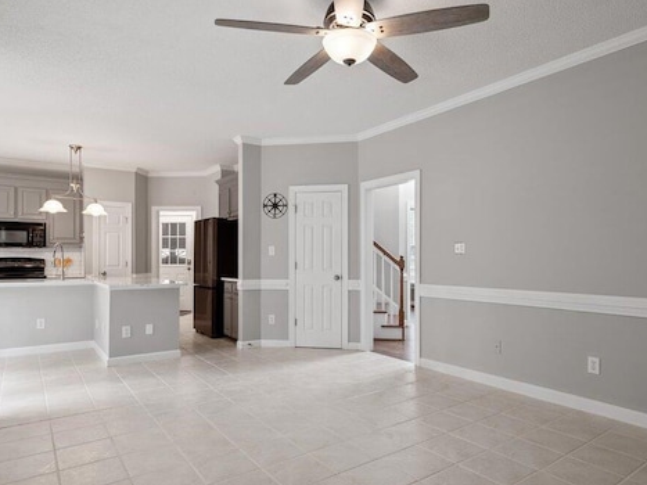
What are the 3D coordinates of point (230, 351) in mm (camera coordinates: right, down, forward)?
(-1149, 1353, 5589)

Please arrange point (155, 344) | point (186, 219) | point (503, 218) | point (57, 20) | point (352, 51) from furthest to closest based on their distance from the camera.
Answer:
point (186, 219) → point (155, 344) → point (503, 218) → point (57, 20) → point (352, 51)

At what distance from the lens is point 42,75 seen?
3965 mm

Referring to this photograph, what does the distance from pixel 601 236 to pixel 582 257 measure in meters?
0.21

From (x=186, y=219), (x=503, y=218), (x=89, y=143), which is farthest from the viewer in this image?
(x=186, y=219)

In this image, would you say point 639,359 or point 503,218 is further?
point 503,218

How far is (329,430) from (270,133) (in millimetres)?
3819

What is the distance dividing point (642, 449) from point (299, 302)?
12.7 ft

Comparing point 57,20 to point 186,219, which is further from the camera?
point 186,219

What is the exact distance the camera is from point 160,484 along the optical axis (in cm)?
232

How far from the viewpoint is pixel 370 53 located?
2.50 metres

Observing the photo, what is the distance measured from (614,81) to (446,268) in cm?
210

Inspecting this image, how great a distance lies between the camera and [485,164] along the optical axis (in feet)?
13.9

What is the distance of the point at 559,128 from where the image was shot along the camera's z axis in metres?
3.67

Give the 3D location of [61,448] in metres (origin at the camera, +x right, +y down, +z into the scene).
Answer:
(-1.62, 1.28, 2.78)

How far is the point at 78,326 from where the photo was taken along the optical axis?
576 cm

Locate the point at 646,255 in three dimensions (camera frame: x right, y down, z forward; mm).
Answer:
(2241, 94, 3121)

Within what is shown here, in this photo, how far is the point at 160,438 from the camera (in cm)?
291

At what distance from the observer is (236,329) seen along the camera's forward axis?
615cm

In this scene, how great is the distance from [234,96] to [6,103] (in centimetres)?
236

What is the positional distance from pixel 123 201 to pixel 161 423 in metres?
5.42

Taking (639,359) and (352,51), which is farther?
(639,359)

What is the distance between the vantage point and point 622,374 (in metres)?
3.21
